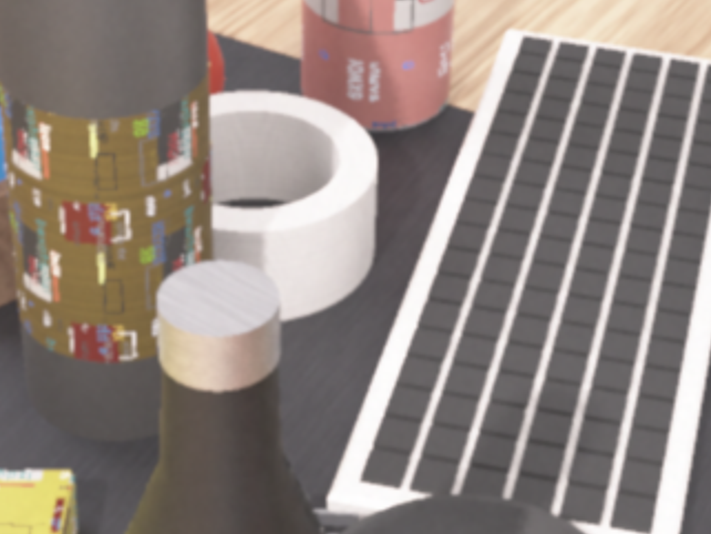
Query: So how far is the bottle located at (98, 72) from pixel (111, 178)?
Result: 4 centimetres
Query: What's the z-distance of pixel (623, 191) from the camera?
Result: 91 centimetres
Query: I'd like to know the distance between pixel (623, 191) and pixel (543, 249).
Result: 6 centimetres
Query: Kindly provide the distance between pixel (107, 125) and pixel (29, 442).
Result: 15 centimetres
Query: Which is nearer in depth, pixel (543, 249) or the bottle located at (98, 72)?
Result: the bottle located at (98, 72)
Query: Is the separation between pixel (32, 63) and the camera under 100 centimetres? (Y/N)
Result: Y
